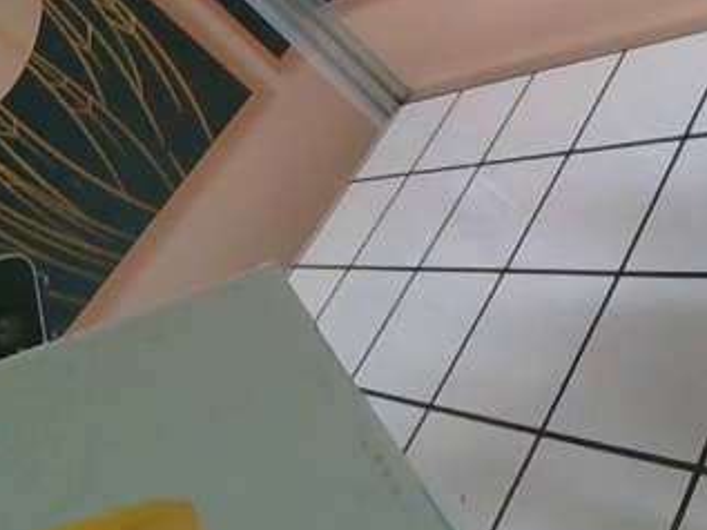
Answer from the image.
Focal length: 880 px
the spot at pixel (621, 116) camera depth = 57.1 centimeters
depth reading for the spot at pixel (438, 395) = 53.5 centimeters
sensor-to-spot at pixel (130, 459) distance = 17.0 centimeters
